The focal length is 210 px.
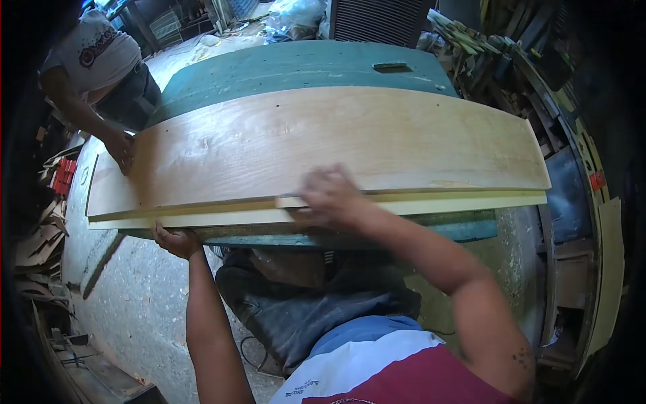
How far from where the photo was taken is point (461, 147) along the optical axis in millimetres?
442

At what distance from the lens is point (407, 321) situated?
1.408 feet

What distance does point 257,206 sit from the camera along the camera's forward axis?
1.337 feet

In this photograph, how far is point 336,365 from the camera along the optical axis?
9.67 inches

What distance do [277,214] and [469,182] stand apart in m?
0.476

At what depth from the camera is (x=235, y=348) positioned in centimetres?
29.7

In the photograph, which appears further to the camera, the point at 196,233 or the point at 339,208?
the point at 196,233

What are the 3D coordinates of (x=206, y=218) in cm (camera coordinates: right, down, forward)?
(-26.6, 1.4, 42.2)

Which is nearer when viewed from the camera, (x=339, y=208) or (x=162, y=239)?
(x=339, y=208)

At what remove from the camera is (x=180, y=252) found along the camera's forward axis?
43.1 centimetres

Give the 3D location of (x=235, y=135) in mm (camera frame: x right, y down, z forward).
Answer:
(-212, -186, 447)

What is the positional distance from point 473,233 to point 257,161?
1.859 ft

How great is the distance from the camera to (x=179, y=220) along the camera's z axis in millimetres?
424

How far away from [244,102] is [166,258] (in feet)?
4.032

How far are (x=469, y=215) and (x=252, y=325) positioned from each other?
2.182 feet

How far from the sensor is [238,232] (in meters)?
0.443

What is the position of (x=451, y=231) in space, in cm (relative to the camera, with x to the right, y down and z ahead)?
(31.4, 4.7, 43.3)

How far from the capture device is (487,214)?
0.446 meters

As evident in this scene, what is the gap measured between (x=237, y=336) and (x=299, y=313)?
82.1cm

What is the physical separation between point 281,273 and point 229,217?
70.1 centimetres
